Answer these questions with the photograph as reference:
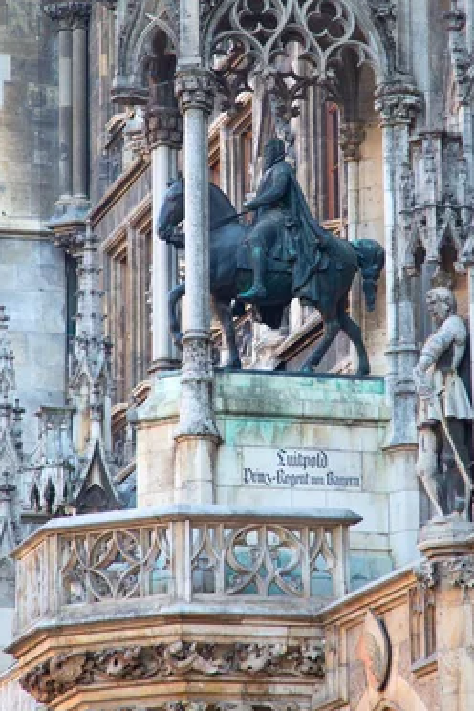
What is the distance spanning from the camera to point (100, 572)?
26019 mm

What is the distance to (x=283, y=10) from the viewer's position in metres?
27.8

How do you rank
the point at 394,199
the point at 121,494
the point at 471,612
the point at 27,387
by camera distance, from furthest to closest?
1. the point at 27,387
2. the point at 121,494
3. the point at 394,199
4. the point at 471,612

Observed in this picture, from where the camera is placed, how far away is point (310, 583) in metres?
26.0

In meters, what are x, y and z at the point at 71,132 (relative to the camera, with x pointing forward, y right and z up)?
(46.68, -2.47, 3.33)

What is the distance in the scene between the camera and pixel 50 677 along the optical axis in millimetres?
26202

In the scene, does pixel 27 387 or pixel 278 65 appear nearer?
pixel 278 65

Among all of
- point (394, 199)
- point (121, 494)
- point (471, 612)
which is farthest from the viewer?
point (121, 494)

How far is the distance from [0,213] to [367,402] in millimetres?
20310

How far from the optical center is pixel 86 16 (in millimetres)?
46849

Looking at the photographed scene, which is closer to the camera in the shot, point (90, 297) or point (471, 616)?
point (471, 616)

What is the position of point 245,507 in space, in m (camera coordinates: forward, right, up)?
(26.02, 0.07, -1.26)

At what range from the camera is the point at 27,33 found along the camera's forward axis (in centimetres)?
4761

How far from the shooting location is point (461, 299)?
26.4 meters

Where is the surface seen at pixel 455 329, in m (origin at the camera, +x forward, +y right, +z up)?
(24.58, 1.72, 0.20)

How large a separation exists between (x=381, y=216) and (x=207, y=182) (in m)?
2.22

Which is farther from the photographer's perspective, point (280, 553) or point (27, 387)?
point (27, 387)

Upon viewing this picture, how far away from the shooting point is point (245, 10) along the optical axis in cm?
2781

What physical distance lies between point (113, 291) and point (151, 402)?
53.3 feet

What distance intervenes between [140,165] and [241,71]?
1385 centimetres

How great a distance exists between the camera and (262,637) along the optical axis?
25.6 m

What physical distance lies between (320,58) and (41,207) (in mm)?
19491

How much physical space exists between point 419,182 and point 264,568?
3.48 meters
